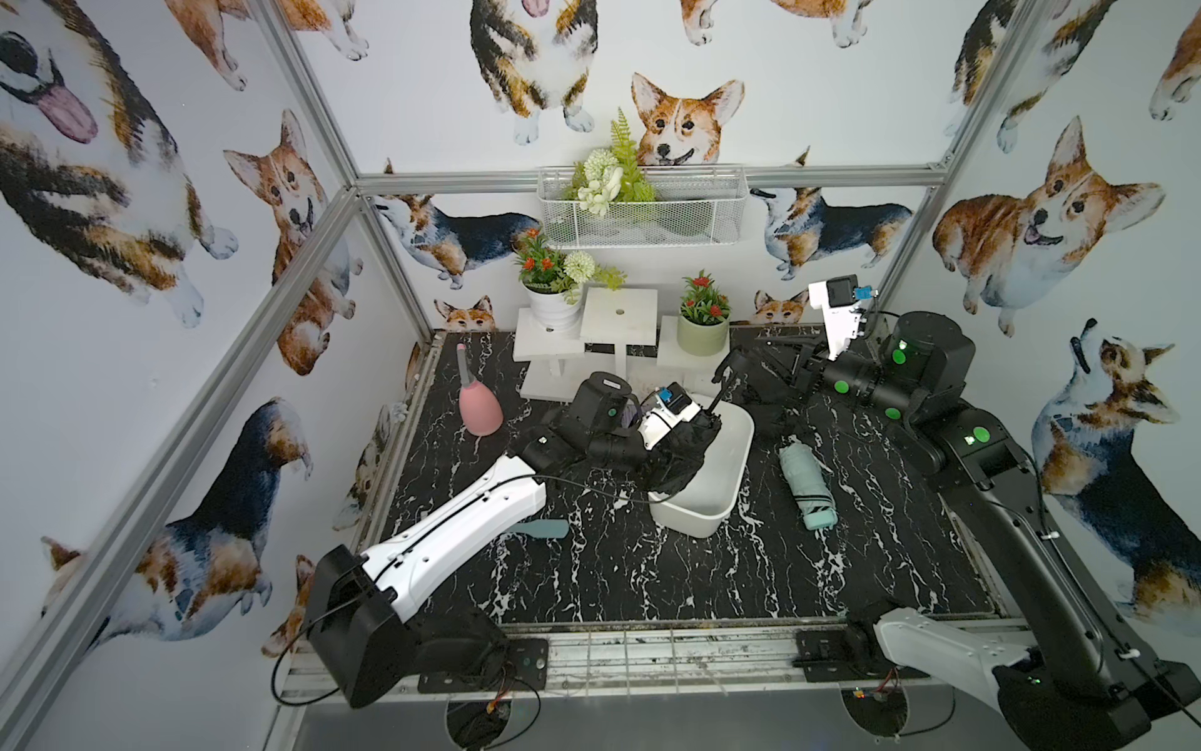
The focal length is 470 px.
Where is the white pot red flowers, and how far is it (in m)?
(552, 286), 0.903 m
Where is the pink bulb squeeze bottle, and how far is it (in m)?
(481, 413), 0.998 m
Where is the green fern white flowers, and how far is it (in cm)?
(603, 178), 80.7 cm
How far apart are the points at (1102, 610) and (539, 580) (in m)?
0.741
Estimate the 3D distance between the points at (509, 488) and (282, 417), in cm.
48.8
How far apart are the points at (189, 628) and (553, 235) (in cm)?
77.6
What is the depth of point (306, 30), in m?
0.759
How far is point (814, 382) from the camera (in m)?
0.530
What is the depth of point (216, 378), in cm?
60.9
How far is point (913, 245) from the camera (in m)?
1.065
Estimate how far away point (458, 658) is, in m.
0.598
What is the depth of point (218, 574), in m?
0.622
